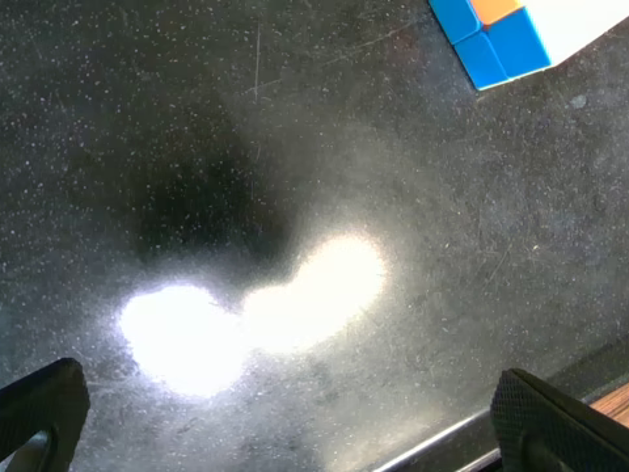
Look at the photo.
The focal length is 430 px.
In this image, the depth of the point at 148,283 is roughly 187 mm.
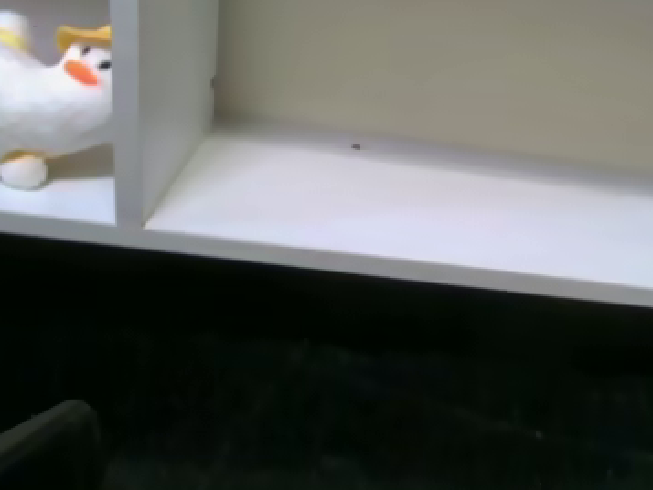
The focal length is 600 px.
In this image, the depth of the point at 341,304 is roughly 442 mm.
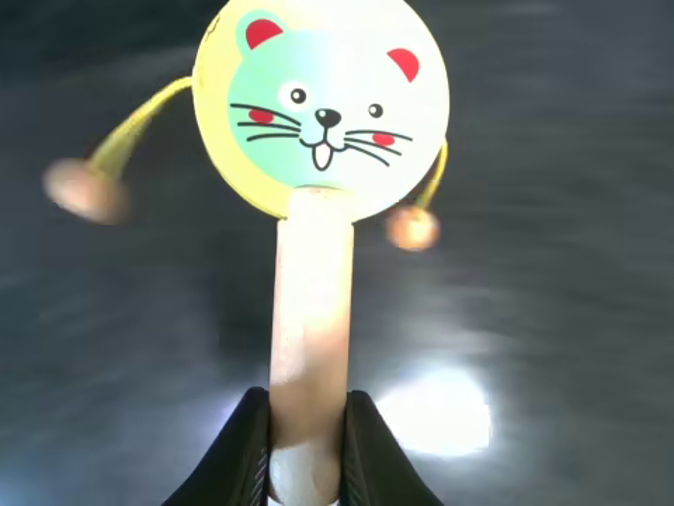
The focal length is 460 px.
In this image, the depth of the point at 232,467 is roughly 68 mm.
